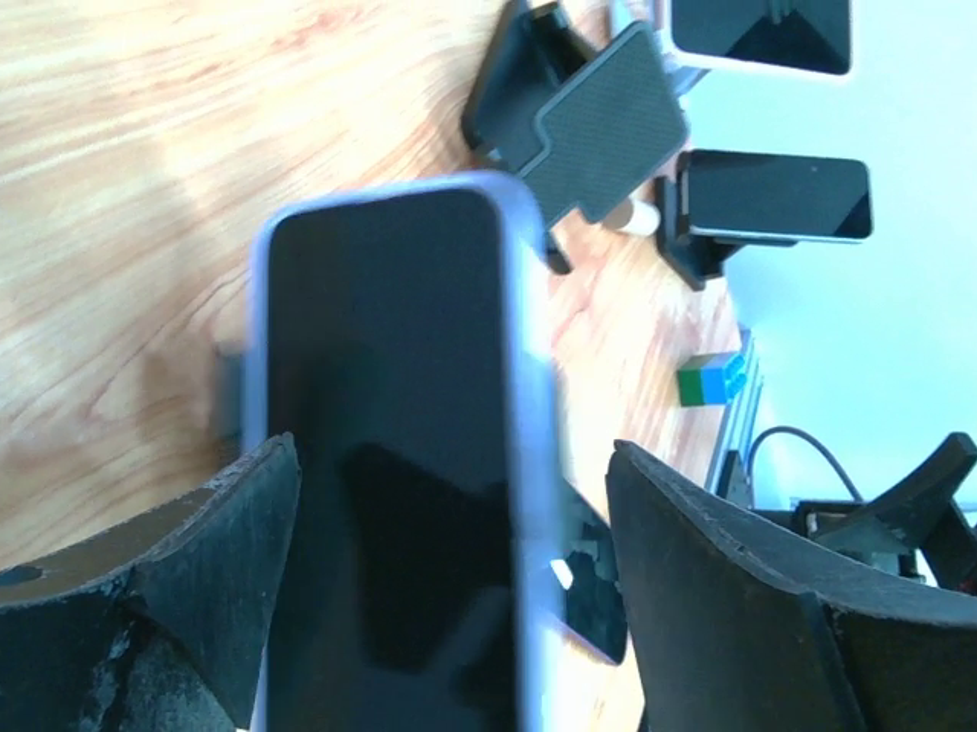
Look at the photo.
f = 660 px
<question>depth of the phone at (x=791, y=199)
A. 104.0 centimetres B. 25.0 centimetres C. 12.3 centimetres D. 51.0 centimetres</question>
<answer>D</answer>
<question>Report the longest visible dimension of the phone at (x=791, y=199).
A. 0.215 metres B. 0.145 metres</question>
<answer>B</answer>
